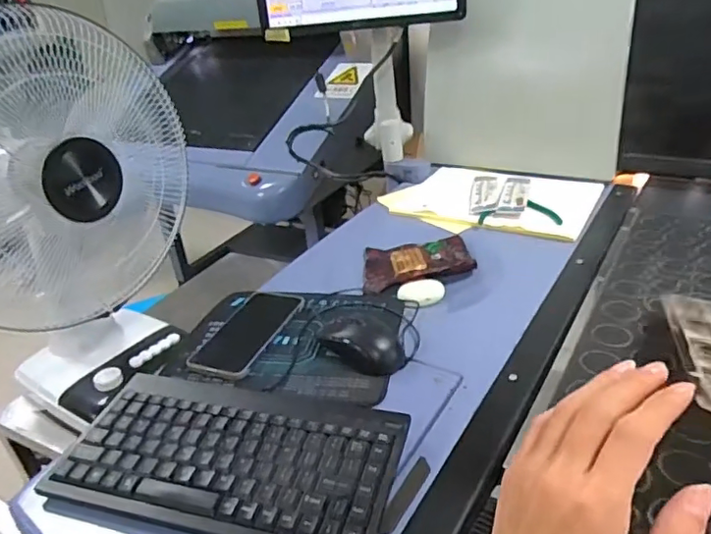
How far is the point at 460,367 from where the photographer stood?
0.594m

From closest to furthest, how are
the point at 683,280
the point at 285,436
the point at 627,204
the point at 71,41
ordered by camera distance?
the point at 285,436, the point at 683,280, the point at 71,41, the point at 627,204

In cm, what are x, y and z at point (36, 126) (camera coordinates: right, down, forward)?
(-48.9, -21.6, 84.9)

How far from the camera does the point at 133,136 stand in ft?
3.101

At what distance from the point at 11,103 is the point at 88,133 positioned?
0.114 m

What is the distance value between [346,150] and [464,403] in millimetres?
1423

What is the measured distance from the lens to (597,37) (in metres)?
0.939

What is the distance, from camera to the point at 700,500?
27.7cm

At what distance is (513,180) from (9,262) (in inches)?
34.33

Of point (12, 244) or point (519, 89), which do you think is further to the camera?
point (519, 89)

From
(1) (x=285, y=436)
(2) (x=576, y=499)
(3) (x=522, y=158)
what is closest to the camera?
(2) (x=576, y=499)

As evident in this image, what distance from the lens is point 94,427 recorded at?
527 millimetres

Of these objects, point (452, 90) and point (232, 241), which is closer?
point (452, 90)

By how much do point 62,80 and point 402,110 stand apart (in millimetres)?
610

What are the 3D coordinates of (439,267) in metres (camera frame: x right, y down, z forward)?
(0.119, 0.001, 0.785)

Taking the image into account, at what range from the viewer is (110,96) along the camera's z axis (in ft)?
2.963

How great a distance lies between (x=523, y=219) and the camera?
876 millimetres

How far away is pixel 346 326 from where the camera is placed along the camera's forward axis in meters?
0.629

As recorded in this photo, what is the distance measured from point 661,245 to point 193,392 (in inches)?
25.93

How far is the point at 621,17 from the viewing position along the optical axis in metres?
0.913

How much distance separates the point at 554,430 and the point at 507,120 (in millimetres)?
839

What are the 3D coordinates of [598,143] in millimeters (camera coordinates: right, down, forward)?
(433, -220, 985)
